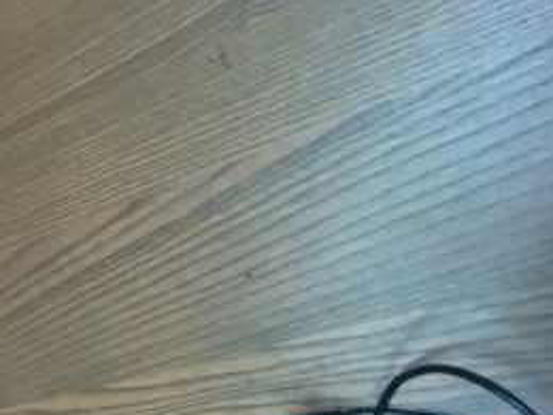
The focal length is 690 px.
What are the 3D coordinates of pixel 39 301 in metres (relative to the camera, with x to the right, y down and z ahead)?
(-0.181, 0.072, 0.506)

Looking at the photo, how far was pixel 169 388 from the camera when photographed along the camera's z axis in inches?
18.70

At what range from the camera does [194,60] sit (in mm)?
460

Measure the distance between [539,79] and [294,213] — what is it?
0.149 m

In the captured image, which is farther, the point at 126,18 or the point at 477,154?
the point at 126,18

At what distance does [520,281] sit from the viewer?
409mm

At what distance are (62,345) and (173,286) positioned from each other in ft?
0.351

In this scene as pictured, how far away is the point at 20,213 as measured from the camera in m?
0.509

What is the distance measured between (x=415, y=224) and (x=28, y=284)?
284 mm

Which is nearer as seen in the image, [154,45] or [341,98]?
[341,98]

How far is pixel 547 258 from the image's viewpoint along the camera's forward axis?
1.327 feet

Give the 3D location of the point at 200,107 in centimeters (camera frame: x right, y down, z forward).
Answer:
(-5.1, -6.7, 46.1)

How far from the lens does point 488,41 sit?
40.9 centimetres

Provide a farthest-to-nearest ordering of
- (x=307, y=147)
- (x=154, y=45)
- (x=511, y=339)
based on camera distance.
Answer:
(x=154, y=45) > (x=307, y=147) > (x=511, y=339)

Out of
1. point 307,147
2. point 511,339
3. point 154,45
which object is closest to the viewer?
point 511,339

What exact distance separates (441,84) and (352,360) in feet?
0.553

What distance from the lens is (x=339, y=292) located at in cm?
43.8

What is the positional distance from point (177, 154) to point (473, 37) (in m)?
0.189

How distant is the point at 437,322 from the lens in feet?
1.385

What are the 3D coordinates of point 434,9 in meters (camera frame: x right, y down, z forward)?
(0.085, -0.111, 0.416)

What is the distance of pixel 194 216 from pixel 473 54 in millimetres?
190

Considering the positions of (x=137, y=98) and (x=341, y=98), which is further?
(x=137, y=98)

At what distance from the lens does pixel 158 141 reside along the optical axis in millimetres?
471
